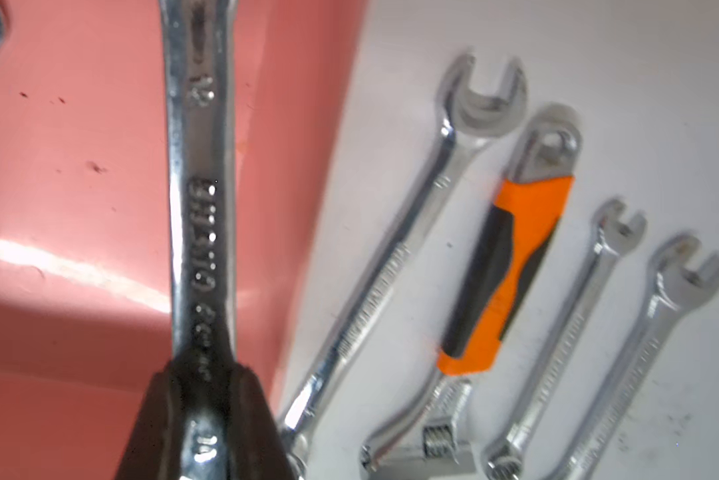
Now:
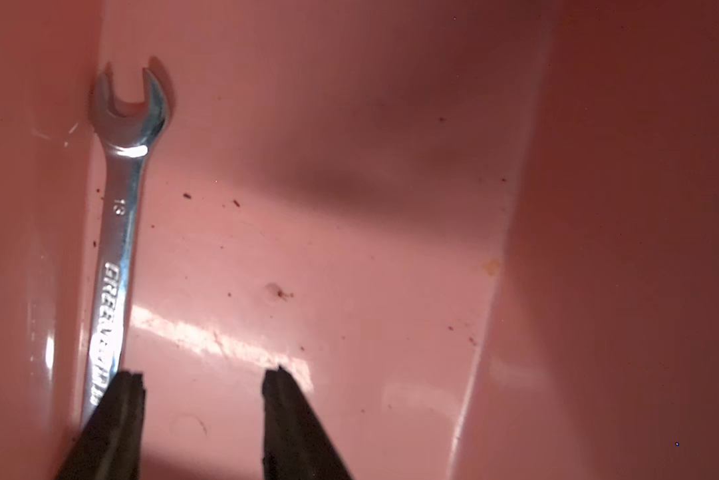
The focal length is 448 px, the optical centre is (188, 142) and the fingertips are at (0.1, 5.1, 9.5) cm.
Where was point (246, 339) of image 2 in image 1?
[71, 204]
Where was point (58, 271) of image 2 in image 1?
out of view
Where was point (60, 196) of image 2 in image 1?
out of view
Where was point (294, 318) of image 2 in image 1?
[107, 187]
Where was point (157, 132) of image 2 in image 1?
out of view
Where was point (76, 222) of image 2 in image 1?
out of view
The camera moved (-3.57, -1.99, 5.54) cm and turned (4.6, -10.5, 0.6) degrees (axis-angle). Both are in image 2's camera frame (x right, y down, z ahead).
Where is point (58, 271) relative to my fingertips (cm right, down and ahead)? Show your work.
Same point in image 1: out of view, so can't triangulate
Depth by eye: about 14.9 cm
Right of the camera: about -4.4 cm
Down from the camera: about 4.0 cm
Offset = (right, down, depth) - fingertips = (-4.4, 4.0, 14.9) - (0.1, 5.1, 9.5) = (-4.5, -1.1, 5.4) cm
Between the fingers? no
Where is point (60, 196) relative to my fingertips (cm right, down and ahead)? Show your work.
Same point in image 1: out of view, so can't triangulate
Depth by eye: about 14.3 cm
Right of the camera = (x - centre x) * depth / focal length = (60 - 188) * 14.3 / 448 = -4.1 cm
Down from the camera = (y - centre y) * depth / focal length = (196 - 142) * 14.3 / 448 = 1.7 cm
Offset = (right, down, depth) - fingertips = (-4.1, 1.7, 14.3) - (0.1, 5.1, 9.5) = (-4.2, -3.4, 4.8) cm
Between the fingers? no
